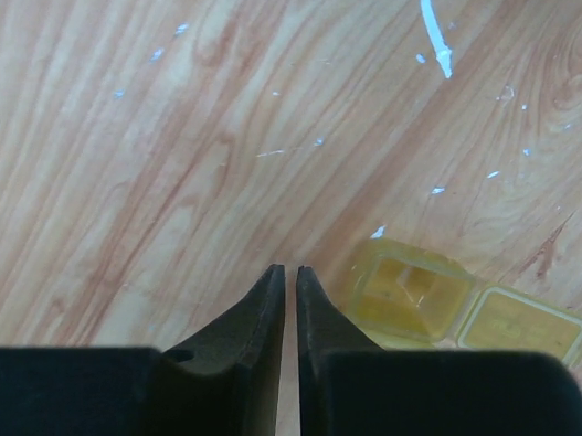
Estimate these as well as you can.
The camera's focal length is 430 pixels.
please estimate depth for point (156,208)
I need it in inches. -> around 5.7 in
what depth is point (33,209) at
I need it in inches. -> around 5.6 in
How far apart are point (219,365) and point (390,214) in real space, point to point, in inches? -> around 4.0 in
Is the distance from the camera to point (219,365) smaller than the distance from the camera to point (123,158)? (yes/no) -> yes
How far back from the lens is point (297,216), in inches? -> around 6.0 in
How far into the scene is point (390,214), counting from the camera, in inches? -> around 6.1 in
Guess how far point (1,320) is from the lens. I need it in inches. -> around 6.1 in
